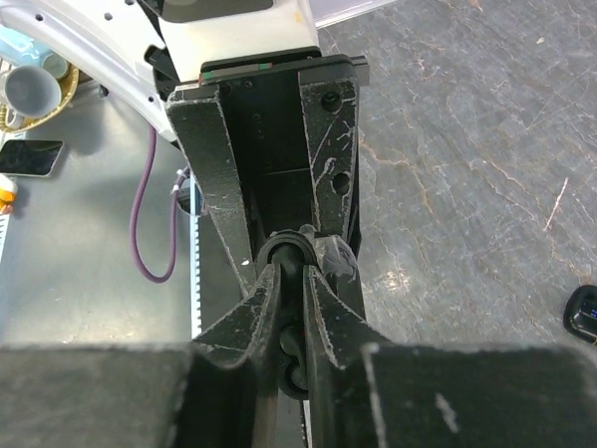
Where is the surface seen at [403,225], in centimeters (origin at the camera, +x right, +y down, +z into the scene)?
(12.4, 0.2, 46.1)

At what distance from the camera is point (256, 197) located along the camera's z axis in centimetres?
18.7

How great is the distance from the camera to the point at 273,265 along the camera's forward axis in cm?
15.2

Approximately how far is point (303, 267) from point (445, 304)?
313 millimetres

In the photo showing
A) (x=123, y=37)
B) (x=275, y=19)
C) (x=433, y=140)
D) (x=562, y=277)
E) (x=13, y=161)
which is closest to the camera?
(x=275, y=19)

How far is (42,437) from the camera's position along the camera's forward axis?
0.03 meters

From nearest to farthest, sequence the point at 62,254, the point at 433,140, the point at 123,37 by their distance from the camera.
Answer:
the point at 123,37 → the point at 433,140 → the point at 62,254

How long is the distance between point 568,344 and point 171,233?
18.78 inches

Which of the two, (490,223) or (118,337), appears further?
(118,337)

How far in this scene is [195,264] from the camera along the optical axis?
51.4cm

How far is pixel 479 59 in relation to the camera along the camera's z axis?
515mm

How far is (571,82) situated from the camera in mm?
468

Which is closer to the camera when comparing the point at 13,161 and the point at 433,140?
the point at 433,140

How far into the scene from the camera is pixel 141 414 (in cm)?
3.8

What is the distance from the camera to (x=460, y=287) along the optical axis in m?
0.42

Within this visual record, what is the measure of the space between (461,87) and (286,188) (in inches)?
16.61

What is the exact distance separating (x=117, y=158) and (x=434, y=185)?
0.49 meters

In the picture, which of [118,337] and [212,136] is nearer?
[212,136]

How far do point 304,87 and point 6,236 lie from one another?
0.69m

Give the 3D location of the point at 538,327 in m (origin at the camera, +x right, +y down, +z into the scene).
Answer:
(0.239, 0.103, 0.385)

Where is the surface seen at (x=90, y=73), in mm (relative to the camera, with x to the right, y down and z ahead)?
(-203, -147, 374)

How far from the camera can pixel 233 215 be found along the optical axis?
0.16 m

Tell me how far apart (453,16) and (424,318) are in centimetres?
43.1
